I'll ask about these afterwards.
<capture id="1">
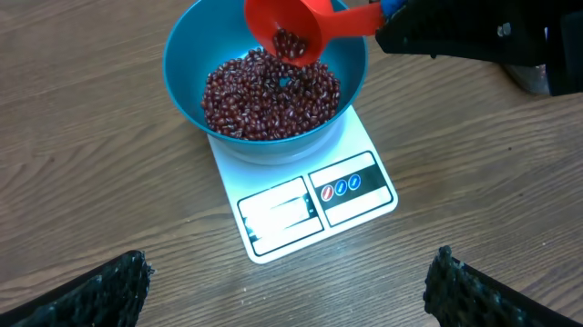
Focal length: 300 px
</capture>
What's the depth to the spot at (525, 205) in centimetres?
~29.5 cm
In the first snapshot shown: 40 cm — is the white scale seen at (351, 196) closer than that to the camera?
yes
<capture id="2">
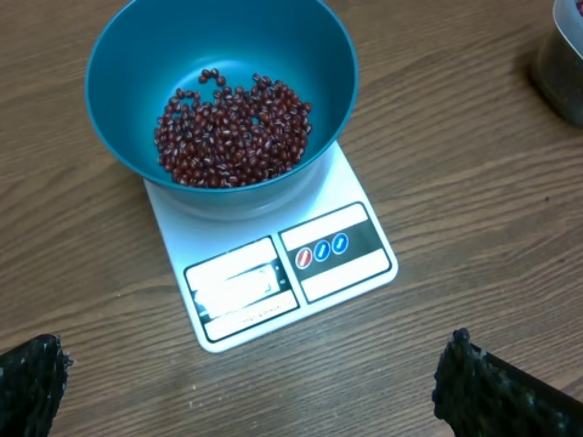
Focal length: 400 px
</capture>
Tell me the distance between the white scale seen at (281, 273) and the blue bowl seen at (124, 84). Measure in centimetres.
~17.2 cm
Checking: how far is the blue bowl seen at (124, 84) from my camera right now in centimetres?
~26.4 cm
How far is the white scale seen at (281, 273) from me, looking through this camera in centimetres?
~28.1 cm
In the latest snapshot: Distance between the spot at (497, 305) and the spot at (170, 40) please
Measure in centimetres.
~31.0 cm
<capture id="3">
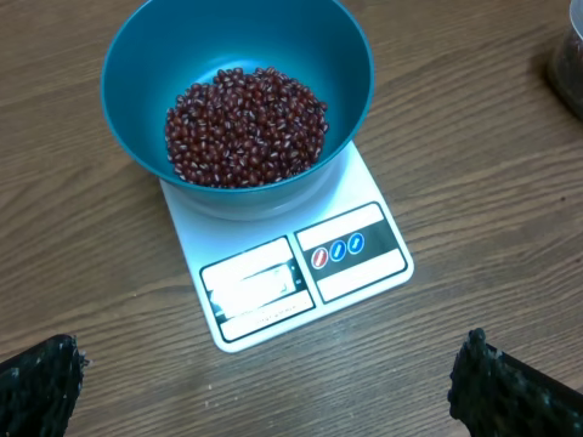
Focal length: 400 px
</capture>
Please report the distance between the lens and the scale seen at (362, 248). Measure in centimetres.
~28.9 cm
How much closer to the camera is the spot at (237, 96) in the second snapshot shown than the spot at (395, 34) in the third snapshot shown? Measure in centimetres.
8.3 cm
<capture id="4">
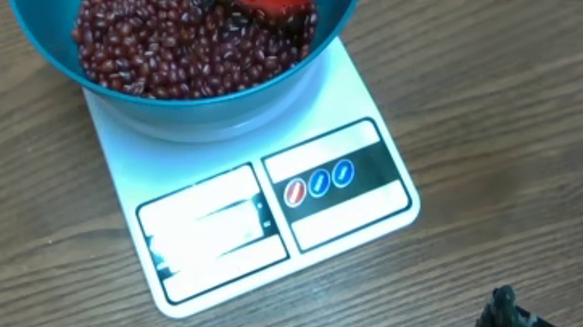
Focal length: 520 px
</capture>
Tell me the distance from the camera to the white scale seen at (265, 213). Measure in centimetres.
~28.3 cm
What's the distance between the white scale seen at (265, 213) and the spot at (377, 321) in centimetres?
~8.3 cm
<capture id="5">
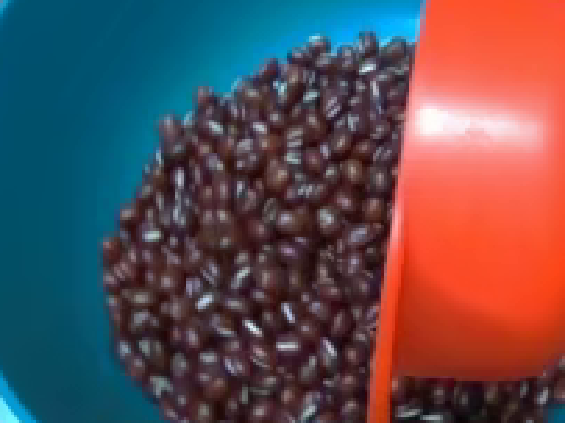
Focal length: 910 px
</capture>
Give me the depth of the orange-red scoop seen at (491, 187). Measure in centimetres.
~10.9 cm
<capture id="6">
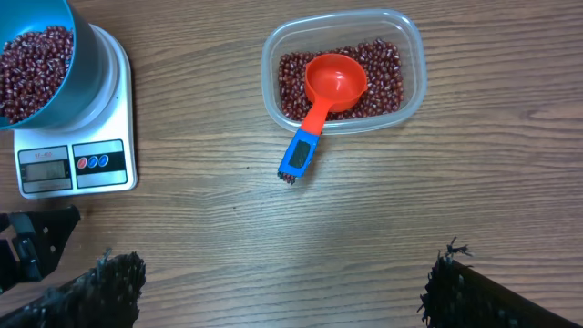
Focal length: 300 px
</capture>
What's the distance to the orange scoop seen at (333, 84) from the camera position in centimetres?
~33.3 cm
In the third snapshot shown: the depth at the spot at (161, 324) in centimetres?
~28.4 cm
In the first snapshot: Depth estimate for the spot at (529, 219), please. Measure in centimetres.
~29.0 cm
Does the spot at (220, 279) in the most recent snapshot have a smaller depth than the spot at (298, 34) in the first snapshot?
no
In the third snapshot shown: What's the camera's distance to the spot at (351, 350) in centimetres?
~28.1 cm
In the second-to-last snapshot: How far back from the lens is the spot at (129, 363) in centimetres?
~21.2 cm
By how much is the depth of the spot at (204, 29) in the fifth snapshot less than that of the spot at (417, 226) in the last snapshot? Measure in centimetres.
8.9 cm
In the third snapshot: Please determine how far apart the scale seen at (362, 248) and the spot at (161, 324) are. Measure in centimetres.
~15.6 cm
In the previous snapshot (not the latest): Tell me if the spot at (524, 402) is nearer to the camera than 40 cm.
yes
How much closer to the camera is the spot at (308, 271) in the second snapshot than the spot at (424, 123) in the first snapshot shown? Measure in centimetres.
4.6 cm
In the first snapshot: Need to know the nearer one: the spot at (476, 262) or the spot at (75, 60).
the spot at (476, 262)
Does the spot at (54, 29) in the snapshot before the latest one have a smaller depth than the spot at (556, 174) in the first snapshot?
yes
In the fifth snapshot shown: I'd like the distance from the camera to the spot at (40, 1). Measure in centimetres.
~21.6 cm
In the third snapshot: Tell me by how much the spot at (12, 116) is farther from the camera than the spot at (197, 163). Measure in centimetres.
~7.3 cm
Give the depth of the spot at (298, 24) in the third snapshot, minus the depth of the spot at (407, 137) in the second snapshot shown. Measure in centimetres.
-6.2 cm
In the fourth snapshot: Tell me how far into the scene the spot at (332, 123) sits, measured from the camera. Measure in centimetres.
~29.9 cm
